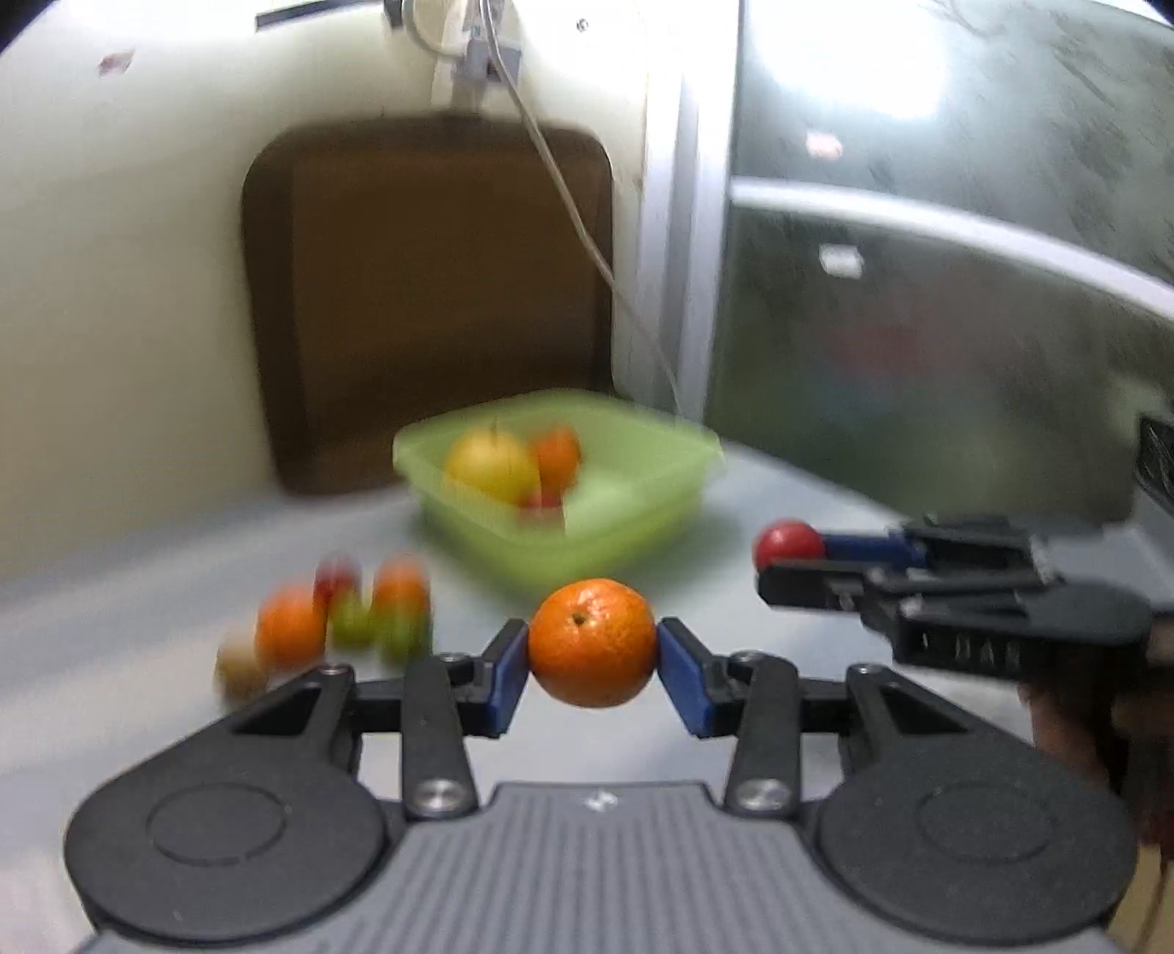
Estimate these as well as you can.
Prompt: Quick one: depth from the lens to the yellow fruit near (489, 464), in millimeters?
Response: ~328 mm

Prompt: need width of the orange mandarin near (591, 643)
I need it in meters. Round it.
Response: ~0.03 m

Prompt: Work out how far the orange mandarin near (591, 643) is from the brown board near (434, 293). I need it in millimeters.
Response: ~399 mm

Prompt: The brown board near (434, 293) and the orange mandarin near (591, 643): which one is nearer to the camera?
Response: The orange mandarin

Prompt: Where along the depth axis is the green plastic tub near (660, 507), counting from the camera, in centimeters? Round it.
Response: ~31 cm

